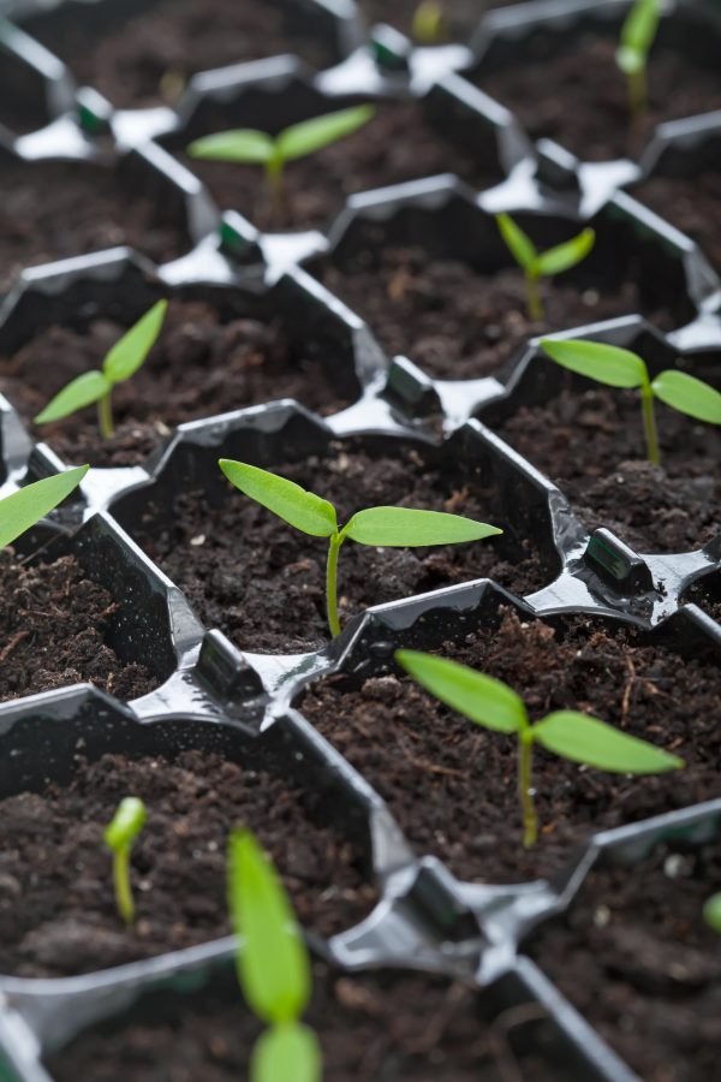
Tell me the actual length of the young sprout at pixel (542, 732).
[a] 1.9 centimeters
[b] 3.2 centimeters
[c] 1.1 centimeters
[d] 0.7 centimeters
[b]
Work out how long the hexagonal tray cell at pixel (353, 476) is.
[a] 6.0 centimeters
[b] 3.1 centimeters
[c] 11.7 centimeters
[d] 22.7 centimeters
[a]
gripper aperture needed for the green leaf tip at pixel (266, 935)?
0.6 centimeters
